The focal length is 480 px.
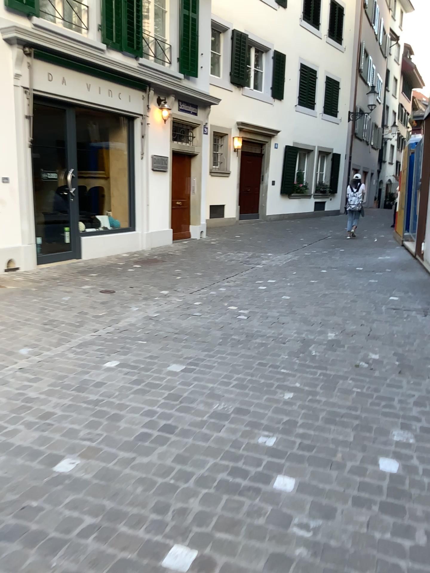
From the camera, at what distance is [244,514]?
189 centimetres

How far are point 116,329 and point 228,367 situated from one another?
1.34 meters

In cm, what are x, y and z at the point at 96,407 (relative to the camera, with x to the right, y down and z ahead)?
(-69, 75, 281)

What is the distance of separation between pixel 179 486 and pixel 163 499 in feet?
0.35

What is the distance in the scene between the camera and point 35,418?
2.68 meters

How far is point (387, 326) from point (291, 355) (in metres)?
1.25

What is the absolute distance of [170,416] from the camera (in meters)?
2.69

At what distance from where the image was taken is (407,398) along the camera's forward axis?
289cm

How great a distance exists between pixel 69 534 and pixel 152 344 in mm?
2178

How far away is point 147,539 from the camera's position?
1763 mm

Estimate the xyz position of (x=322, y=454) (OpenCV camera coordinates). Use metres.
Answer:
(0.52, 0.84, 2.30)

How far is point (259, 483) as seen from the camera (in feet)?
6.85

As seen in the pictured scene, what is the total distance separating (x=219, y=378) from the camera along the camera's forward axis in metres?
3.23

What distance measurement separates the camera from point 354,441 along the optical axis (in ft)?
7.90

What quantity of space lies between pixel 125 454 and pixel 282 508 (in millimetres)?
811

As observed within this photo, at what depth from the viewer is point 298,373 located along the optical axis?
3.31 metres

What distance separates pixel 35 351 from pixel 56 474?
1.73 m

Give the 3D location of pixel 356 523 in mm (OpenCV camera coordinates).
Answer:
(545, 935, 1829)
